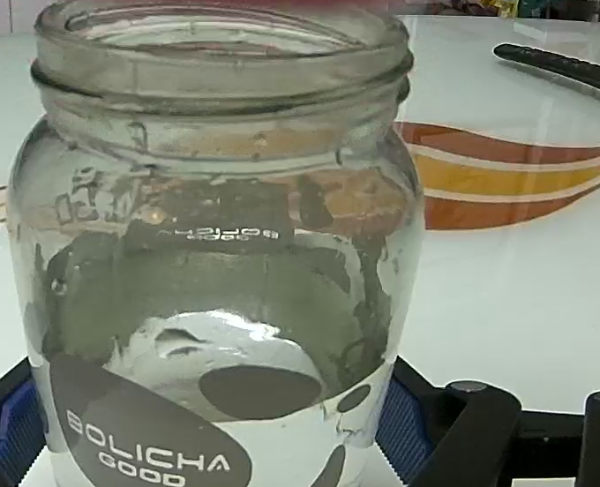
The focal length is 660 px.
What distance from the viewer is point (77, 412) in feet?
0.341

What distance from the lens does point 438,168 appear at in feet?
1.196

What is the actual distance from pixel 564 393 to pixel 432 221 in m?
0.118

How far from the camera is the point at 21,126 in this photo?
14.51 inches

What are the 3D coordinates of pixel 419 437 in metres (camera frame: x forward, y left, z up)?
(0.120, -0.023, -0.037)

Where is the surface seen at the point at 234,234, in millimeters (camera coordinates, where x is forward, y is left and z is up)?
(91, 9, 1)

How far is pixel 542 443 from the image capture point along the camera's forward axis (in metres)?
0.098

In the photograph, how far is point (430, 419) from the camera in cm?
11.8

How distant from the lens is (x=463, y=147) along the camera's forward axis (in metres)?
0.393

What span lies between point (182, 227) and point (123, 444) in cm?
4.1

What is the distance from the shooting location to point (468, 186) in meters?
0.347

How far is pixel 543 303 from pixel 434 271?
0.161 ft

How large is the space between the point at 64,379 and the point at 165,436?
19mm

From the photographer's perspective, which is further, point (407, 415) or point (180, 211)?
point (407, 415)

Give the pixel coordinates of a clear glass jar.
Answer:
(214, 263)

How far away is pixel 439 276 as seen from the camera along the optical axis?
274mm

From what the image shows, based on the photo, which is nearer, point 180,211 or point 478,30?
point 180,211

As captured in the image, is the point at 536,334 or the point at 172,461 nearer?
the point at 172,461

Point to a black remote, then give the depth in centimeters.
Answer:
(578, 71), 51.6 centimeters
